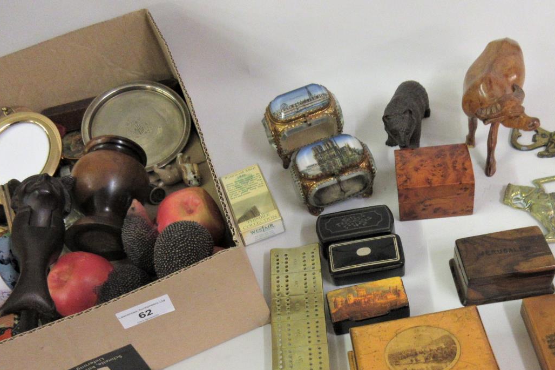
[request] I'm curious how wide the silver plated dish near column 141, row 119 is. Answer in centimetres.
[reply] approximately 10.7 centimeters
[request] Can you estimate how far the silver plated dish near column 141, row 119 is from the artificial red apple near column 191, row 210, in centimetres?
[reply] approximately 17.4 centimeters
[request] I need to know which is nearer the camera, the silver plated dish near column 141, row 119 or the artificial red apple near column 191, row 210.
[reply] the artificial red apple
